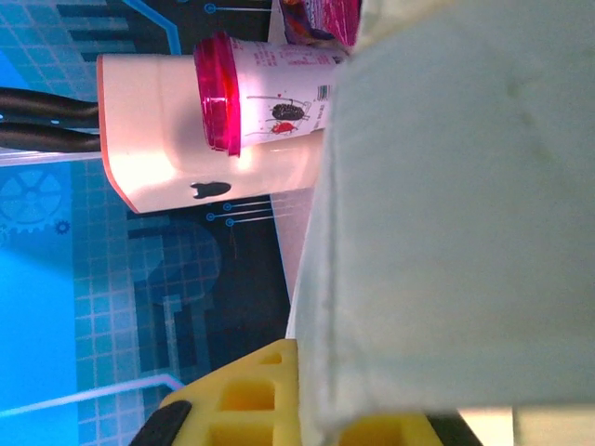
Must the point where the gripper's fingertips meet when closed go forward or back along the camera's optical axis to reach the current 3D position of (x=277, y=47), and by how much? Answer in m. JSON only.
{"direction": "forward", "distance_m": 0.171}

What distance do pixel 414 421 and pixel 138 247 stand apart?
77.4 cm

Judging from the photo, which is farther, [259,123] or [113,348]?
[113,348]

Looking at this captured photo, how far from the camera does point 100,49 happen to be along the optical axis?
0.590 metres

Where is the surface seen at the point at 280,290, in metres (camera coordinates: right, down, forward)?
(-0.040, 0.136, 0.777)

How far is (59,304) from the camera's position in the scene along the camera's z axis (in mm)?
690

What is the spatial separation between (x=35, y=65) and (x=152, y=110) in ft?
1.450

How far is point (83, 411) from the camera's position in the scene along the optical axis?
64.4 centimetres

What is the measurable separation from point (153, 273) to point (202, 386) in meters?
0.727

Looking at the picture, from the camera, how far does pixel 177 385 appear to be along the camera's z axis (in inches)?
26.91

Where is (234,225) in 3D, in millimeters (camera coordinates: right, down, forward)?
(-141, -3, 801)

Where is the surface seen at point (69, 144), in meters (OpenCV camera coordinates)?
(-0.221, -0.079, 0.347)

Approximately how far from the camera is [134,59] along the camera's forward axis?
33.2cm

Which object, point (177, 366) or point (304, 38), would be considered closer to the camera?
point (304, 38)

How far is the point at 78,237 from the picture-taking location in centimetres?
73.4

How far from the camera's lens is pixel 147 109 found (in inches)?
12.54

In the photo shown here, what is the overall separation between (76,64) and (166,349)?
0.534 meters

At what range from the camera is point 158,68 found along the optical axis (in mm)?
333

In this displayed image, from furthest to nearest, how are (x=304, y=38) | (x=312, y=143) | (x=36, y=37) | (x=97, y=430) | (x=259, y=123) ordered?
1. (x=97, y=430)
2. (x=36, y=37)
3. (x=312, y=143)
4. (x=304, y=38)
5. (x=259, y=123)

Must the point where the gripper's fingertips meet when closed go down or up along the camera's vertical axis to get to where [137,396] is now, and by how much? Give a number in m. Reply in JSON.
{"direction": "down", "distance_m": 0.279}

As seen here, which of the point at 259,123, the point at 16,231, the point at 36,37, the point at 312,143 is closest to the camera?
the point at 259,123

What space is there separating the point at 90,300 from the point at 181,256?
188 millimetres

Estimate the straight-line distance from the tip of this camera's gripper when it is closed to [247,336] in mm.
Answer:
676

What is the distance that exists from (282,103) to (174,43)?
1.511ft

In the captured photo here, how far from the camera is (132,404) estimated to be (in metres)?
0.661

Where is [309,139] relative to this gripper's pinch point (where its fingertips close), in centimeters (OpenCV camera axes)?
(0.8, -11.8, 25.5)
